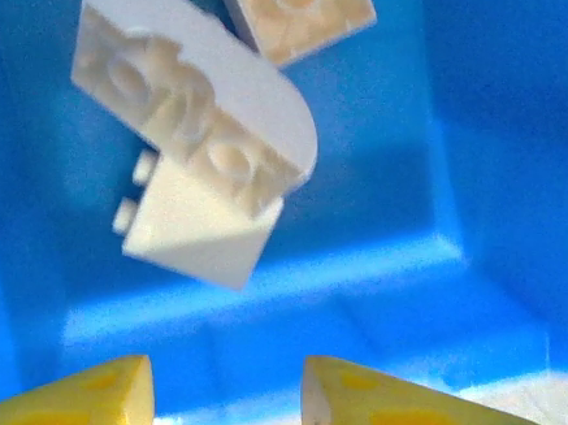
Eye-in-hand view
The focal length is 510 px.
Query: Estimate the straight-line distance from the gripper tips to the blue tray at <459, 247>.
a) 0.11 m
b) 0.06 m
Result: a) 0.11 m
